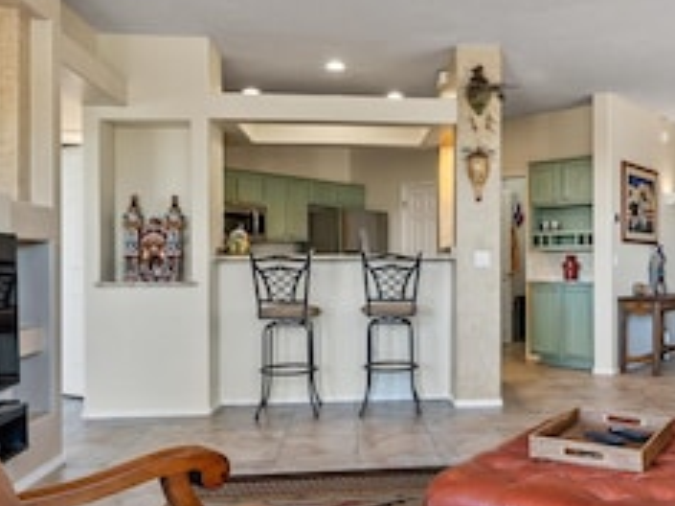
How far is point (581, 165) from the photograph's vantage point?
6784 mm

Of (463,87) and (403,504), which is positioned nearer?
(403,504)

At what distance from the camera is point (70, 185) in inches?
248

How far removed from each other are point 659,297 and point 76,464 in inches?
203

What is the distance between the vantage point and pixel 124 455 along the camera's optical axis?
3.93 metres

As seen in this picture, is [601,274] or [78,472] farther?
[601,274]

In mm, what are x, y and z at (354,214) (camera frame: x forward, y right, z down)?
(8439, 301, -440)

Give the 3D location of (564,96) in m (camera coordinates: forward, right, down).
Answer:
(6.62, 2.26, -1.51)

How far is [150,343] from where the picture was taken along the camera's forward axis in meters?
4.93

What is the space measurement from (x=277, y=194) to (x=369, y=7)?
3522mm

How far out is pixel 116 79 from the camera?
4.95m

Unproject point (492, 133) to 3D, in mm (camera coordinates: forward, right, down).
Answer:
(5078, 1188, -864)

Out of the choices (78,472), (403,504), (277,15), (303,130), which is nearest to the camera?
(403,504)

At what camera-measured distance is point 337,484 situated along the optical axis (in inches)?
125

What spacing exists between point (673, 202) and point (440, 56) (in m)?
3.82

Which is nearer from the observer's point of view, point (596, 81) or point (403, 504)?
point (403, 504)

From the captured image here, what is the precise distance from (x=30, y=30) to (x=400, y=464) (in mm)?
2881

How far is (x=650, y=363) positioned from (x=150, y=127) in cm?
486

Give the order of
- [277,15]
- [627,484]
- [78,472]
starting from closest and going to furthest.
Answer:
[627,484] < [78,472] < [277,15]

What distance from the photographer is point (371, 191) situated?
8682 mm

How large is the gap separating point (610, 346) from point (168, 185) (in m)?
4.09

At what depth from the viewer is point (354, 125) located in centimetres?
554

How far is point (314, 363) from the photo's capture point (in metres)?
5.06
